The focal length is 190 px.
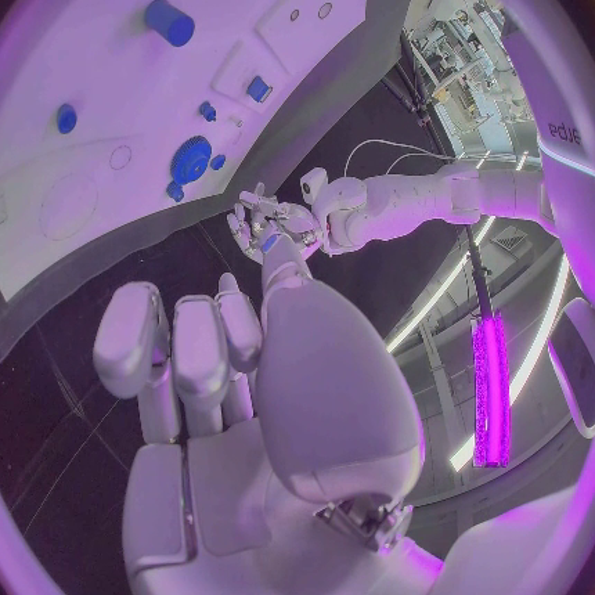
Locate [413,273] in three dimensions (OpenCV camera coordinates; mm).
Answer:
(820, -140, 1186)

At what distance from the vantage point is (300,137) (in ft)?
1.566

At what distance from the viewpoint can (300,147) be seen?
0.553 metres

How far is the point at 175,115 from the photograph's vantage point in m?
0.131

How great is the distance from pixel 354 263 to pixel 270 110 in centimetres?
95.1

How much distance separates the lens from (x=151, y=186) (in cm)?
17.6

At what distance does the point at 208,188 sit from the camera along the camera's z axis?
315mm

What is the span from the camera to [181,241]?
31.54 inches

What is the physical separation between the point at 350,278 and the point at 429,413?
2.459 meters

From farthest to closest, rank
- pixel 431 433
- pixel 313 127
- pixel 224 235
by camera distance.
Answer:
1. pixel 431 433
2. pixel 224 235
3. pixel 313 127

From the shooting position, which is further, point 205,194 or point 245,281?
point 245,281

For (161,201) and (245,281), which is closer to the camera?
(161,201)

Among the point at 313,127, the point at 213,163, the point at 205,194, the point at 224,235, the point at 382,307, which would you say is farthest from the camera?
the point at 382,307

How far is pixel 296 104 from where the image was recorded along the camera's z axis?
0.302 meters

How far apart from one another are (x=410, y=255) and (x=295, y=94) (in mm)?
1172

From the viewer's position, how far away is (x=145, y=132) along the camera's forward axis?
0.115 m

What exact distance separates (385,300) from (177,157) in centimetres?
129.1

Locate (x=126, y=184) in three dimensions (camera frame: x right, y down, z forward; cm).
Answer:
(-18.5, -10.2, 13.7)

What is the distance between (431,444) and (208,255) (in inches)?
129.86

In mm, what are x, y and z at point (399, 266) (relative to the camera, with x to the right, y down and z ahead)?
(688, -170, 1160)

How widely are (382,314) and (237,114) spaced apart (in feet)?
4.173

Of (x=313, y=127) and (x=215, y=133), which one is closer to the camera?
(x=215, y=133)

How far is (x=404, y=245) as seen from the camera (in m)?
1.122
